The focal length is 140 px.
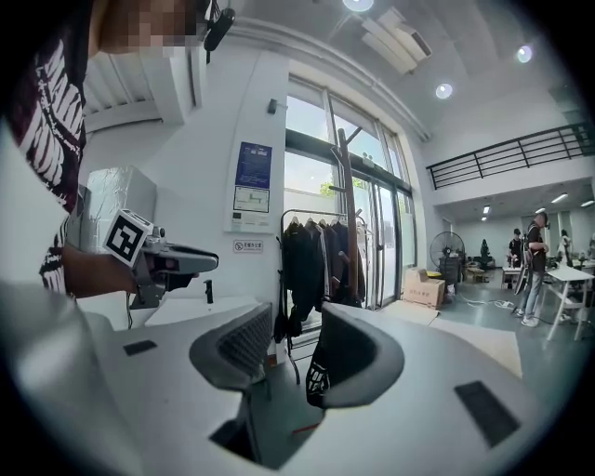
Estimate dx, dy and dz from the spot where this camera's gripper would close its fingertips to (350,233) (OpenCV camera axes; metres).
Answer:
(0.201, -0.061, 0.391)

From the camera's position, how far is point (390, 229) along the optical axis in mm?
2520

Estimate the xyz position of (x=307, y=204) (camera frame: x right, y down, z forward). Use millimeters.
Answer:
(117, -399, 1770)

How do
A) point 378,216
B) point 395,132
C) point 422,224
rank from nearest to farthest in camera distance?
point 378,216 → point 422,224 → point 395,132

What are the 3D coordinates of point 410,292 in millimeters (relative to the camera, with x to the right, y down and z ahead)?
(2233, 1122, 2242)

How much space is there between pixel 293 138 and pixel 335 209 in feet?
3.737

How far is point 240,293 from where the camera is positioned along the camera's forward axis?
1066 millimetres

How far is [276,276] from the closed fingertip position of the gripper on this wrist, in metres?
1.134

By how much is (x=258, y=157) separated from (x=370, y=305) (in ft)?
8.888

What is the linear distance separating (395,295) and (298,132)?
347.3 centimetres

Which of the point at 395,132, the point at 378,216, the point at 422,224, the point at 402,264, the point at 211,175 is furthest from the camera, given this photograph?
the point at 395,132

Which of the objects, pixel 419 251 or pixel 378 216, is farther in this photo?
pixel 419 251

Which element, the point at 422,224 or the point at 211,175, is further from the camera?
the point at 422,224

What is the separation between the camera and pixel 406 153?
10.250 feet

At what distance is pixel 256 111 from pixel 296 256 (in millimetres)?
1583

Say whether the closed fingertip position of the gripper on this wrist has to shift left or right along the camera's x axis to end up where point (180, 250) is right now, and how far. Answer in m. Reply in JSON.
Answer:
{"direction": "left", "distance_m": 0.210}

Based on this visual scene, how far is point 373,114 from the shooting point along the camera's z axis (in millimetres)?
2769

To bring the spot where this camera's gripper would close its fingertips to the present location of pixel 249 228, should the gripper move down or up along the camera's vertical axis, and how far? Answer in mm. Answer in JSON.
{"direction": "up", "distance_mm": 118}

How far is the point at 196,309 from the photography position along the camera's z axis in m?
0.790

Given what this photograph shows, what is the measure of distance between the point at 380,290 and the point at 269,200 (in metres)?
2.386

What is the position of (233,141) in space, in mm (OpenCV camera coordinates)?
(-598, -878, 1094)

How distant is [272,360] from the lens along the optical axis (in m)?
1.089

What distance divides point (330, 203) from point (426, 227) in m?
2.899

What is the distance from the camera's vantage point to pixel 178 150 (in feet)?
2.992

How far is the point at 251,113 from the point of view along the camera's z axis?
1168 millimetres

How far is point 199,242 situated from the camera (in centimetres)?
98.0
